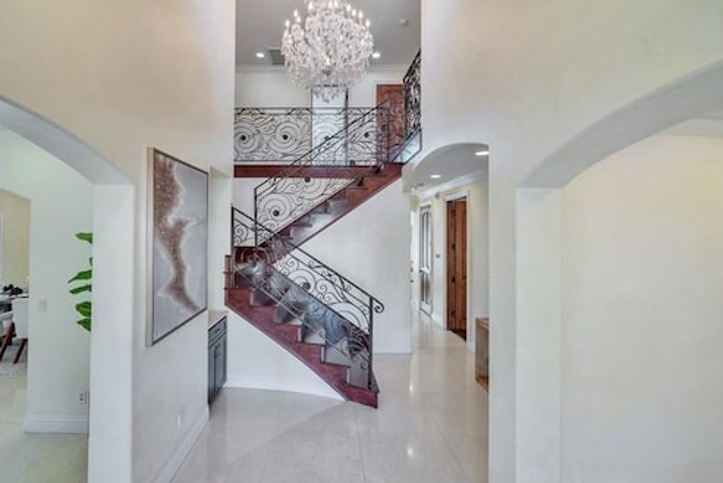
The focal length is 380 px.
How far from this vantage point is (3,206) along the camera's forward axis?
7.23m

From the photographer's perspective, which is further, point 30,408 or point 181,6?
point 30,408

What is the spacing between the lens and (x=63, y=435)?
11.5ft

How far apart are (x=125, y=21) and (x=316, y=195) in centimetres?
477

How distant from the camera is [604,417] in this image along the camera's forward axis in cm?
286

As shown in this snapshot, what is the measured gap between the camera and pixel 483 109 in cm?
295

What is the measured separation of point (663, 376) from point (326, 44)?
4419 millimetres

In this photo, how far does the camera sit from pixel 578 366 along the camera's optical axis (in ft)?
9.35

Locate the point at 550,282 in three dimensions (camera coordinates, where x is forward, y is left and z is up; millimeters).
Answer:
(2470, -1126, -241)

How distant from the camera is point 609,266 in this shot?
287 cm

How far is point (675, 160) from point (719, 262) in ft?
2.55

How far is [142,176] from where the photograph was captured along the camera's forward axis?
236cm

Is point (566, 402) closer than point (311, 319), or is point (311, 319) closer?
point (566, 402)

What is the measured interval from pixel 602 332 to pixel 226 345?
398 centimetres

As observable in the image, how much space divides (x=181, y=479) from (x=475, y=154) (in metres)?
4.28

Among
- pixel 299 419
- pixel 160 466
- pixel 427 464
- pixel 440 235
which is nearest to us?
pixel 160 466

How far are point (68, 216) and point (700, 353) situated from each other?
5347 millimetres

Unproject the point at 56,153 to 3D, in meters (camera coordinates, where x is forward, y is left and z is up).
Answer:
(1.79, 1.57, 0.45)

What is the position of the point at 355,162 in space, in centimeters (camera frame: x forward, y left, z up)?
(734, 16, 154)

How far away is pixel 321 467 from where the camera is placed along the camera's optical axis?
10.7ft

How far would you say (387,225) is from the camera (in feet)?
20.7

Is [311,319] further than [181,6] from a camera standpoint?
Yes

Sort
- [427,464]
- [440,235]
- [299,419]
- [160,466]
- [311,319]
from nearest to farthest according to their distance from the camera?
[160,466] → [427,464] → [299,419] → [311,319] → [440,235]
